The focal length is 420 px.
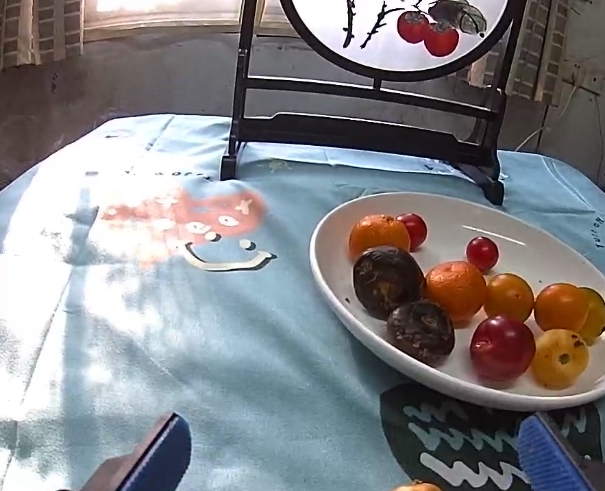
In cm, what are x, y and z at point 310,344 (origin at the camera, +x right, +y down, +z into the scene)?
(0.4, 5.8, 24.5)

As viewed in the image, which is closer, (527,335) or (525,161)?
(527,335)

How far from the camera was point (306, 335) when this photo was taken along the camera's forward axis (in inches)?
9.95

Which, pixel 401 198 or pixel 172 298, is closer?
pixel 172 298

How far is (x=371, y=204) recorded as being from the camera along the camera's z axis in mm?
369

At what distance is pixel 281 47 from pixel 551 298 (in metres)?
1.019

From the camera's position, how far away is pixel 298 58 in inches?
42.18

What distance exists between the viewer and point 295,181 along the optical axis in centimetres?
46.0

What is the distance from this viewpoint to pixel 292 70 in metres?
1.085

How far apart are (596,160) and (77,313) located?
152.3 cm

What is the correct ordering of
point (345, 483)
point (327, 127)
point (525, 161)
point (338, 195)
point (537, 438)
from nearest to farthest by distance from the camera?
point (537, 438) < point (345, 483) < point (338, 195) < point (327, 127) < point (525, 161)

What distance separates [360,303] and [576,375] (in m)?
0.149

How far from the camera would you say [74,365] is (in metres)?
0.212

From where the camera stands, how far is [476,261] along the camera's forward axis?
0.329 m

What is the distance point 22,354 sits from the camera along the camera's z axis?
211mm

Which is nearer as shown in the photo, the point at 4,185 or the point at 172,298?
the point at 172,298

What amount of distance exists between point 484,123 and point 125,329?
528 millimetres

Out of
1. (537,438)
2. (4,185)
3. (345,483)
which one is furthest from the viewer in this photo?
(4,185)

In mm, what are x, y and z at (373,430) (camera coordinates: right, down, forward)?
(34, 93, 195)

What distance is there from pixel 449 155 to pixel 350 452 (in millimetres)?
468

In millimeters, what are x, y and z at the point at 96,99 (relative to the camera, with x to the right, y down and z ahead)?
(-599, -432, 1068)

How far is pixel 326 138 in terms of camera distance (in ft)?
1.766

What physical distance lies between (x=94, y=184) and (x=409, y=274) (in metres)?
0.331
